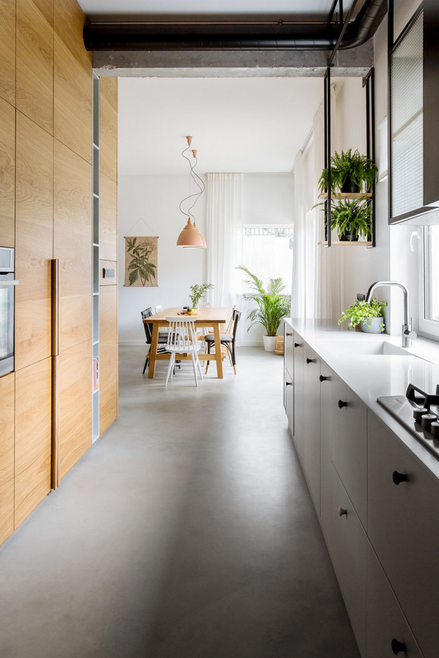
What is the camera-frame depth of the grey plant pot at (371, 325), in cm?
311.5
